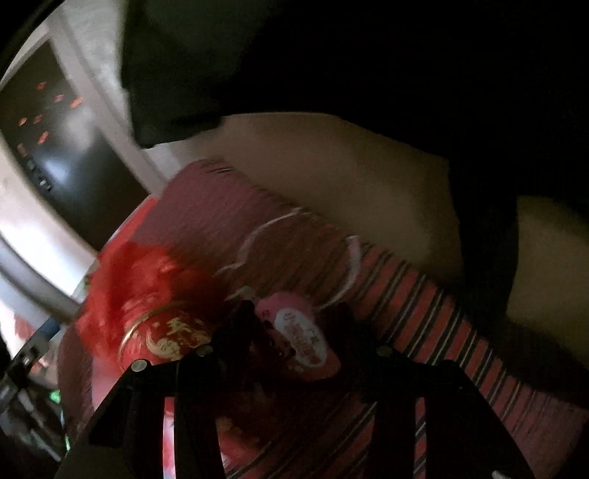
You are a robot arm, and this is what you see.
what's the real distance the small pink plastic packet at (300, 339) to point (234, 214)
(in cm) 17.4 cm
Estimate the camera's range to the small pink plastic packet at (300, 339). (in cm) 9.8 cm
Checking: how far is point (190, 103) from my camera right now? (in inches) 6.7 in
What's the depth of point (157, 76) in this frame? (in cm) 15.3 cm
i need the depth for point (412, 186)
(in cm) 10.1 cm
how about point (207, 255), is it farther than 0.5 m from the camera nope
